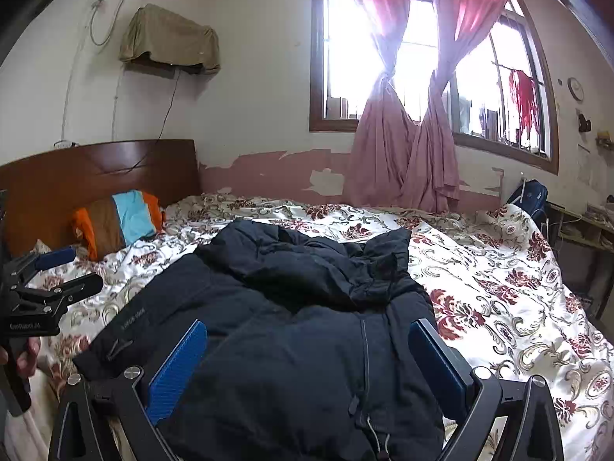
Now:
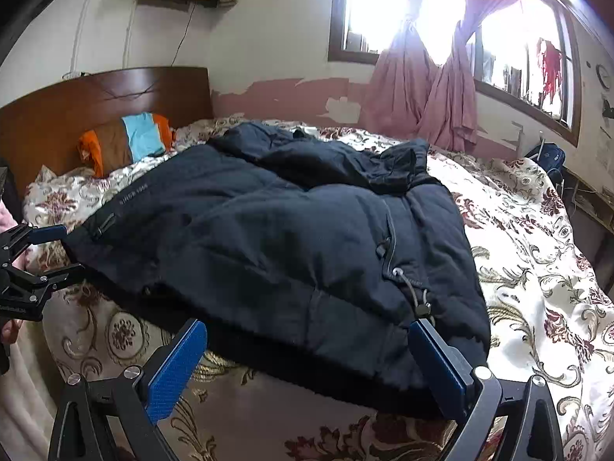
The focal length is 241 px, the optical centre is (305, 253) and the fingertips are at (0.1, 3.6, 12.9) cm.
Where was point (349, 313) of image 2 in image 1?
out of view
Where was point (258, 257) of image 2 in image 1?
[255, 427]
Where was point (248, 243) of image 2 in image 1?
[244, 412]
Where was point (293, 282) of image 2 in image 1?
[282, 449]
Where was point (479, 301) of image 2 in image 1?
[436, 435]
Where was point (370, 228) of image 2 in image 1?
[347, 376]
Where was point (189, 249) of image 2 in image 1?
[200, 416]
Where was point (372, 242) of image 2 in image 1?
[347, 392]
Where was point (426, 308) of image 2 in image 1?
[386, 453]
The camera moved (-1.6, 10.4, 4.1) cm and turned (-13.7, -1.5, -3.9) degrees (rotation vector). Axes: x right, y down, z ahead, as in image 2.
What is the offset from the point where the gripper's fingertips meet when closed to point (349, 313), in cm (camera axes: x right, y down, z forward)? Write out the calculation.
Same point in image 1: out of view, so can't triangulate
Depth by eye ≈ 13.3 cm
Right of the camera = (x - centre x) · depth / focal length = (349 - 305) · 13.3 / 241 = 2.4 cm
Down from the camera = (y - centre y) · depth / focal length = (313 - 253) · 13.3 / 241 = 3.3 cm
From the fingertips = (right, down, depth) - fingertips = (2.4, 3.3, 13.3) - (0.1, 3.6, 12.9) = (2.3, -0.3, 0.4) cm
Between the fingers? maybe
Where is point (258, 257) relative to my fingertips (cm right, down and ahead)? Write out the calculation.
Same point in image 1: (255, 427)
Lens distortion: too large to triangulate
Depth by eye ≈ 14.5 cm
Right of the camera = (x - centre x) · depth / focal length = (258 - 305) · 14.5 / 241 = -2.8 cm
Down from the camera = (y - centre y) · depth / focal length = (257 - 253) · 14.5 / 241 = 0.2 cm
From the fingertips = (right, down, depth) - fingertips = (-2.8, 0.2, 14.5) - (0.1, 3.6, 12.9) = (-2.9, -3.4, 1.6) cm
Between the fingers? no
